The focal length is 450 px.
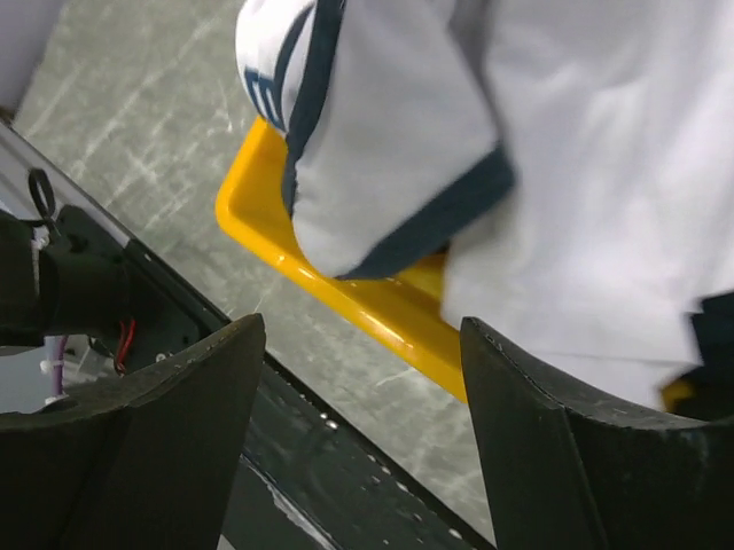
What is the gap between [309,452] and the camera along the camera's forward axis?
0.965 ft

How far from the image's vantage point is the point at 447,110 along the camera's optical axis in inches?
6.40

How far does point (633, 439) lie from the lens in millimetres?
48

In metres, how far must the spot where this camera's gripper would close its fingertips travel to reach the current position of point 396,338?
0.066

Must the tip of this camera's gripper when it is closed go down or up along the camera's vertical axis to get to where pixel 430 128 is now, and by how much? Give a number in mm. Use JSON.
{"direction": "up", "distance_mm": 71}

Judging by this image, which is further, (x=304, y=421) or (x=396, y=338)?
(x=304, y=421)

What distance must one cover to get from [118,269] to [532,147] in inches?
12.78

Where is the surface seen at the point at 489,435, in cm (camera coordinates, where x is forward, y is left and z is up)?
(11.0, -2.8, -4.0)

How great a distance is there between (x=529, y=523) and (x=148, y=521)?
2.67 inches

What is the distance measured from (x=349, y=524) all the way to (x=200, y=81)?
0.343 m

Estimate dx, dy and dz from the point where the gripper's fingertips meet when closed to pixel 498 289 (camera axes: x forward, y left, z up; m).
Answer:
(0.049, -0.059, 0.011)

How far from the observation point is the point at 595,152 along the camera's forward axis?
0.552ft

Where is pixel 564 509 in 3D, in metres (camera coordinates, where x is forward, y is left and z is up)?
(0.067, -0.029, -0.036)

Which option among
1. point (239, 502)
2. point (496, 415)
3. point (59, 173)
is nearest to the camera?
point (496, 415)

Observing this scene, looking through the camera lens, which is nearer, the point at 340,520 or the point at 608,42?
the point at 608,42

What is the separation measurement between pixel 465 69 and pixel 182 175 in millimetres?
272

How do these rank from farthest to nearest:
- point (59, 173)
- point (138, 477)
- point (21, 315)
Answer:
point (59, 173) → point (21, 315) → point (138, 477)

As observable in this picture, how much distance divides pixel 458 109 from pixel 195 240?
0.834 feet

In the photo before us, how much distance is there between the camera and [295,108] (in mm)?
178

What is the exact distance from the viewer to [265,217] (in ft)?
0.886

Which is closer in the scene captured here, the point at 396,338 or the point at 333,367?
the point at 396,338

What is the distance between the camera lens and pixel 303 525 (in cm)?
29.0

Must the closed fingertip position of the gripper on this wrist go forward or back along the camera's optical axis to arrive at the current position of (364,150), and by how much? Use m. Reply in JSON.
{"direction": "forward", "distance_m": 0.027}

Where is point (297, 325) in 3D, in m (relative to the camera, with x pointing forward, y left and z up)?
(0.307, 0.053, -0.036)

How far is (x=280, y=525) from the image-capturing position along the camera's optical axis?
296 millimetres

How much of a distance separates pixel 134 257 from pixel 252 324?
11.27 inches

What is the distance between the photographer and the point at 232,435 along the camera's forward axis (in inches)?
4.61
